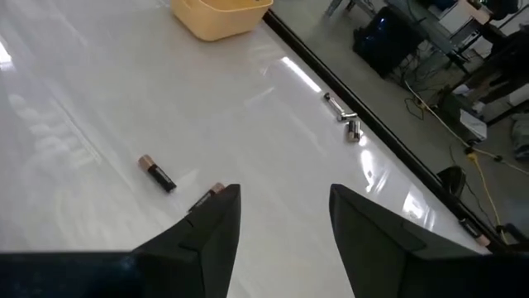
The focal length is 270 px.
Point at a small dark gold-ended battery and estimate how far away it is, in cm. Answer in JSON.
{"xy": [147, 165], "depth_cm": 25.3}
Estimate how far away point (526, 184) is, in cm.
291.5
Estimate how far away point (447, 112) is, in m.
2.83
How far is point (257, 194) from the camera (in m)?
0.30
